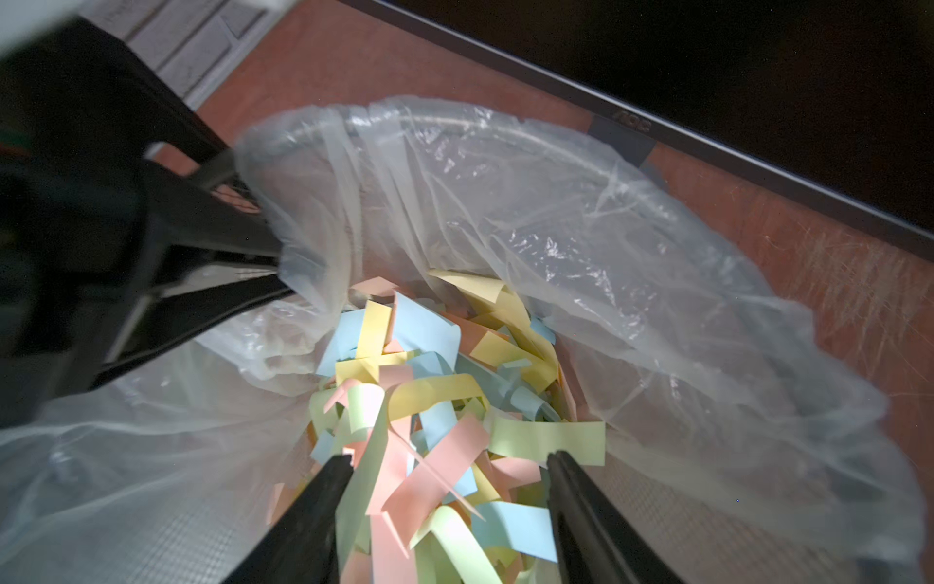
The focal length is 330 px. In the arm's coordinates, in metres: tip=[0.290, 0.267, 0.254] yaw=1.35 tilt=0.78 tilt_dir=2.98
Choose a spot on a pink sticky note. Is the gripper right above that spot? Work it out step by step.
Pink sticky note: at (420, 493)
Going straight down, the gripper lands at: (464, 442)
Gap right in the image ~ -0.022 m
Gap up in the image ~ -0.022 m
Image right, in the arm's axes = (cos(yaw), sin(yaw)) = (cos(1.35), sin(1.35)) = (0.219, 0.976)
Image up, in the arm's axes = (-sin(yaw), cos(yaw)) = (-0.976, 0.219)
Move = gap right * image right + gap up * image up = -0.022 * (0.219, 0.976) + (-0.022) * (-0.976, 0.219) = (0.017, -0.026) m
Goal = tip + move = (0.290, 0.267) + (0.017, -0.026) = (0.307, 0.241) m
Distance to move = sqrt(0.017**2 + (-0.026)**2) = 0.031 m
Lined up (within 0.02 m)? 0.031 >= 0.02, so no
